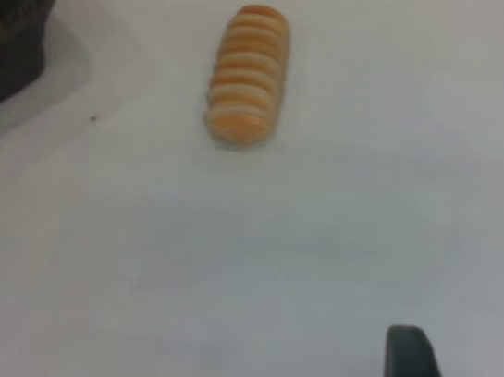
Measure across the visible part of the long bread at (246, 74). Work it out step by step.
Physical span ≈ 6.3 cm
Edge pixels: (214, 67), (284, 83)
Span in the image = sqrt((284 - 214)^2 + (83 - 67)^2) = 72 px
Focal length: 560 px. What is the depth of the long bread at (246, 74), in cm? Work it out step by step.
Distance from the camera = focal length * physical span / span in the image = 560 * 6.3 / 72 = 49.0 cm
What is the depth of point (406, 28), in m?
0.571
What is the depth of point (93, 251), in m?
0.458
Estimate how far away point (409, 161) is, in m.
0.500
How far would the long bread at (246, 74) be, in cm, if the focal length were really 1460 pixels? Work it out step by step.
Distance from the camera = focal length * physical span / span in the image = 1460 * 6.3 / 72 = 127.8 cm
